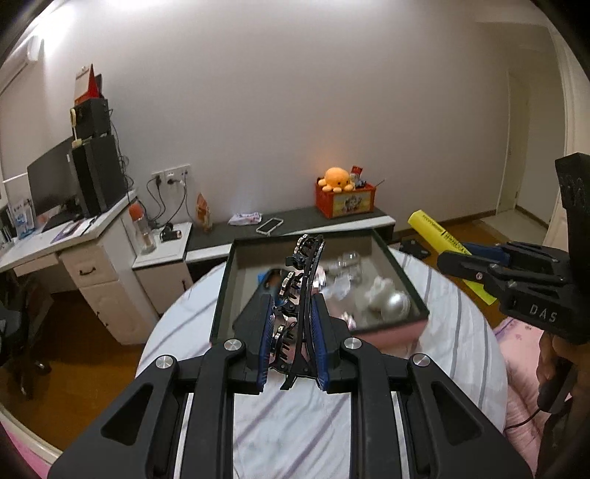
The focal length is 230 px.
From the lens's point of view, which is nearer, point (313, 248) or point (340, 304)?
point (313, 248)

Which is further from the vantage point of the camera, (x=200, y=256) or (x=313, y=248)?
(x=200, y=256)

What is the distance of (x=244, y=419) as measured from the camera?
0.20 meters

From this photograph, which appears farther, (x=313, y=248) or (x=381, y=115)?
(x=381, y=115)

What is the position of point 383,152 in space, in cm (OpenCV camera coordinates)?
(65.3, -62.5, 140.3)

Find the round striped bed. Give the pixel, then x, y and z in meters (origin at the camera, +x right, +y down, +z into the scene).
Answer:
[457, 331], at (0.259, 0.138, 0.259)

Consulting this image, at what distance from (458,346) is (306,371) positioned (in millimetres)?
295

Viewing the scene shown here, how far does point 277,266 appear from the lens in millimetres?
440

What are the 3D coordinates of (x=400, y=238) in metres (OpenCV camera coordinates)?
(0.691, -0.022, 1.303)

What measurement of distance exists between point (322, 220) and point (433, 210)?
1.26 meters

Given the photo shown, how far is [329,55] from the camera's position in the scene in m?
0.99

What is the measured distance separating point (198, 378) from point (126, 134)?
141.5 centimetres

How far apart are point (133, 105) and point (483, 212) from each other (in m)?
3.53

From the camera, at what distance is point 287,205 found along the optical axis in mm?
1429

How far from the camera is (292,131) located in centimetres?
120.2

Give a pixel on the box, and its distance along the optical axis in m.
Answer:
(393, 333), 0.251 m

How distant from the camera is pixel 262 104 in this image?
1.08 m

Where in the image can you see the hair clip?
(301, 294)

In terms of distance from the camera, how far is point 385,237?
1.27m

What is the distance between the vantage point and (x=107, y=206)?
2.704ft
